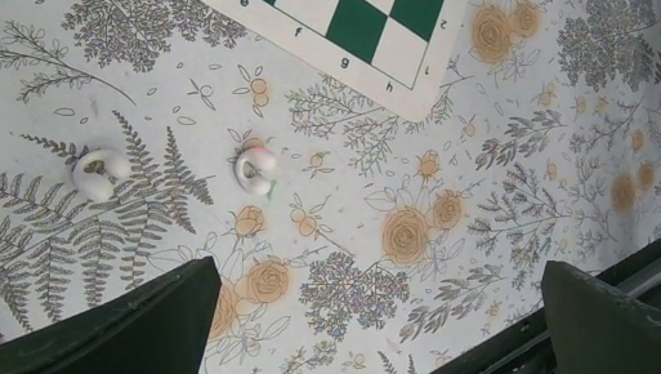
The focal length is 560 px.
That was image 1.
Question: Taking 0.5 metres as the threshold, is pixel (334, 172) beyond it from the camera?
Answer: no

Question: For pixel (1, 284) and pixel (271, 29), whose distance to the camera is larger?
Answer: pixel (271, 29)

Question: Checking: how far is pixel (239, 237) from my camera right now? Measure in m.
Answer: 0.336 metres

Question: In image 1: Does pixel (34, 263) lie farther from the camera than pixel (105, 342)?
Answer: yes

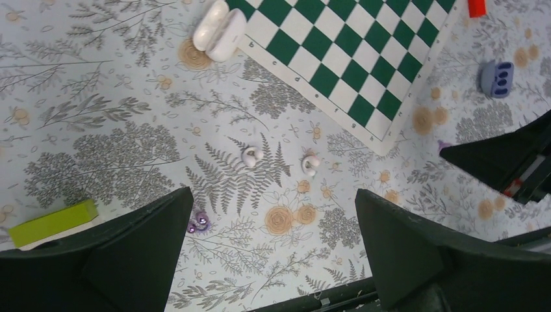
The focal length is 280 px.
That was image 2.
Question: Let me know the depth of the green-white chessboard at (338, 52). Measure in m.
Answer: 0.402 metres

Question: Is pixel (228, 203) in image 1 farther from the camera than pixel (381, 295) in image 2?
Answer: yes

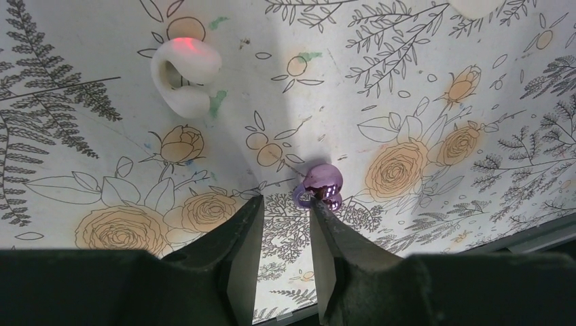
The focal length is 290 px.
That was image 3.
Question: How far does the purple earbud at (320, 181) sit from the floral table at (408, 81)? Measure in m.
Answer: 0.063 metres

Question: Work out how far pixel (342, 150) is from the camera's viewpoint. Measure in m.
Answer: 0.148 metres

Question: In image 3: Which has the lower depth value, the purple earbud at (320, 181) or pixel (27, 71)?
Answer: pixel (27, 71)

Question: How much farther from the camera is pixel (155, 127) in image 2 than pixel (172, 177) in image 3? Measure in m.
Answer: 0.196 metres

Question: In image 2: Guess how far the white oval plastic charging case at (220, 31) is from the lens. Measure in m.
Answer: 0.327 metres

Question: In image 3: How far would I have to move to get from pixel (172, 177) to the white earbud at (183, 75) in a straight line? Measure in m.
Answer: 0.051 metres

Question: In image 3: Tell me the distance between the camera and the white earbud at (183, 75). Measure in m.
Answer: 0.096 metres

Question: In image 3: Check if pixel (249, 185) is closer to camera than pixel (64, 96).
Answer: no

